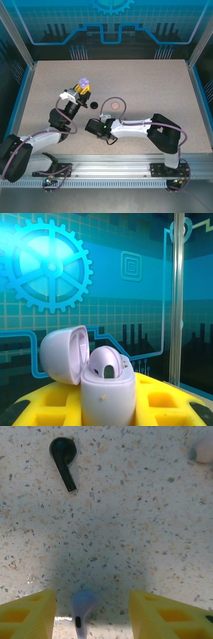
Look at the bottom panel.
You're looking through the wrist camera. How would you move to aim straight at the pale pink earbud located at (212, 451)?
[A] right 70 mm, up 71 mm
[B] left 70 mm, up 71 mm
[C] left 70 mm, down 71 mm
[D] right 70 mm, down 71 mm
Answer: A
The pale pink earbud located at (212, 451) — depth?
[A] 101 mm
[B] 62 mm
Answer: A
